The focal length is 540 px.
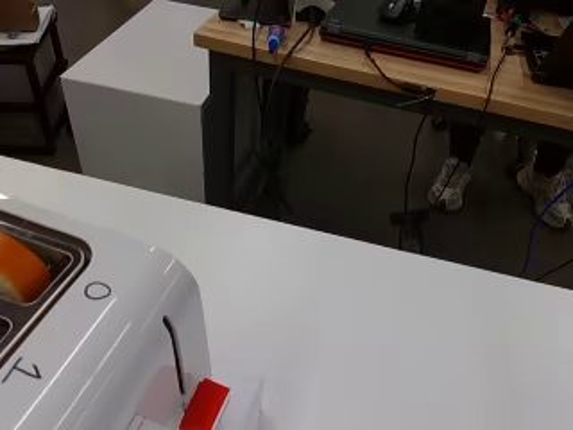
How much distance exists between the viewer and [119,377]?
0.263m

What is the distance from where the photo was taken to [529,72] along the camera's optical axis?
109.5 centimetres

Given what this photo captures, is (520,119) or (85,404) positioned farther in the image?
(520,119)

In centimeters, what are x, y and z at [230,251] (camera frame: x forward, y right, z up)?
(61.5, -6.7, -4.2)

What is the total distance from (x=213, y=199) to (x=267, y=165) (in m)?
0.328

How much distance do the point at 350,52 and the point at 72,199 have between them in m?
0.668

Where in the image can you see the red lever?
[205,405]

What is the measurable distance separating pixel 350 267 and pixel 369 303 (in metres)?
0.051

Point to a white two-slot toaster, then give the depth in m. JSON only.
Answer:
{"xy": [86, 341], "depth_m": 0.259}

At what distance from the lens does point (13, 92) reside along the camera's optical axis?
6.443 feet

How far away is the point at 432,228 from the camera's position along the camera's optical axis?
6.329ft

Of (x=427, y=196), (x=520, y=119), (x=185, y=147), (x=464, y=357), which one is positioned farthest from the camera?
(x=427, y=196)

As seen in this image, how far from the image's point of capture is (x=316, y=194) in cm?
199.0

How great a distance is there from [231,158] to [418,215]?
77.0cm

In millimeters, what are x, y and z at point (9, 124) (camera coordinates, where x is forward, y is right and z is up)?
(2096, -1067, 347)

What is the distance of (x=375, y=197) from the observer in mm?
1998

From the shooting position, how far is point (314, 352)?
0.530m

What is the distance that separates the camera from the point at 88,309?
0.889 feet

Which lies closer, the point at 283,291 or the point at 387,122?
the point at 283,291
